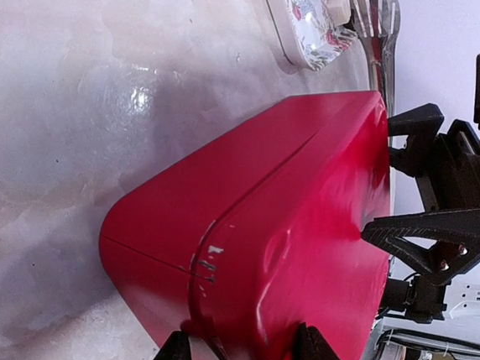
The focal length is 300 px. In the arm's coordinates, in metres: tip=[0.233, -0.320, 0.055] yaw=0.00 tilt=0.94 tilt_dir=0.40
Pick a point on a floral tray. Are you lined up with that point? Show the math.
Floral tray: at (311, 41)
Spot straight below the gripper: (242, 342)
Offset right in the picture ≈ 0.155 m
Offset up in the picture ≈ 0.158 m
Picture right, in the arm's axes = (cos(yaw), sin(yaw)) = (cos(0.00), sin(0.00)) = (1.000, 0.000)
Picture up, in the arm's axes = (-sin(yaw), cos(yaw)) = (0.000, 1.000)
Move = offset right × picture right + offset up × picture up = 0.155 × (1.000, 0.000) + 0.158 × (0.000, 1.000) = (0.155, 0.158) m
New position = tip + move = (0.233, -0.320) + (0.155, 0.158) = (0.388, -0.162) m
Distance to move = √(0.155² + 0.158²) = 0.221 m
Lined up (within 0.02 m)? 0.221 ≥ 0.02, so no
